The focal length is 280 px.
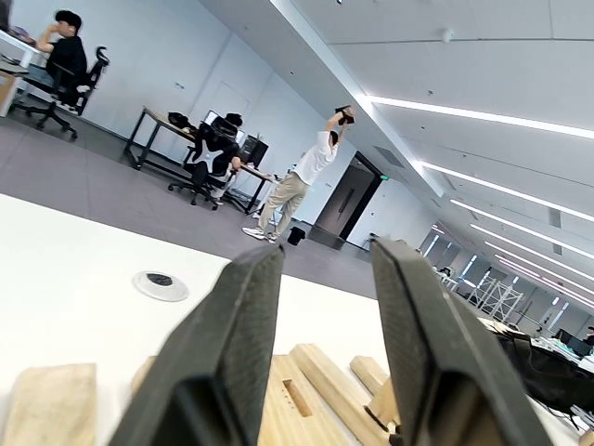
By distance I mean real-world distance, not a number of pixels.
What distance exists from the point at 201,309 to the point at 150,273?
0.354 m

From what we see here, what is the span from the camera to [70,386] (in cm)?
16.8

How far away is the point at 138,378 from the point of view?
21.0cm

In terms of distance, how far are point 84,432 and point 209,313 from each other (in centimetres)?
16.1

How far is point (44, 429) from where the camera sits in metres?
0.140

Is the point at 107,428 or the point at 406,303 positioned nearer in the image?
the point at 406,303

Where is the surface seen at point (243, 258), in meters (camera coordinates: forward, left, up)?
(0.075, 0.019, -0.006)

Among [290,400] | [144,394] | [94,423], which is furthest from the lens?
[290,400]

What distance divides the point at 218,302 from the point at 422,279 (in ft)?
0.153

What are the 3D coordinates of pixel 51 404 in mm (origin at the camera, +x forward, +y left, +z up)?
(153, 145, -92)

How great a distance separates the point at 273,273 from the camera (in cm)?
8.3

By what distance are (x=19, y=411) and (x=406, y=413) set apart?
0.642 ft

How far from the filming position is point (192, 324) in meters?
0.058

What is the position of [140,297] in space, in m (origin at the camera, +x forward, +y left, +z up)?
(0.317, 0.194, -0.068)

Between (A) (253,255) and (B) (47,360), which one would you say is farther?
(B) (47,360)

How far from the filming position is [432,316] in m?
0.058

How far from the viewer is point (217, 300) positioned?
0.063 metres

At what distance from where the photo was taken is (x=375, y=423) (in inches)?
10.30

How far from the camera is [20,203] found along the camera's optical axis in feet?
1.123

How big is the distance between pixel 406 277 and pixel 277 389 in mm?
217

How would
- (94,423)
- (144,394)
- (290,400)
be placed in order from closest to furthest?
1. (144,394)
2. (94,423)
3. (290,400)

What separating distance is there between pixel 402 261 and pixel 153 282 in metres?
0.358

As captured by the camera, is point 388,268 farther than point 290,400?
No
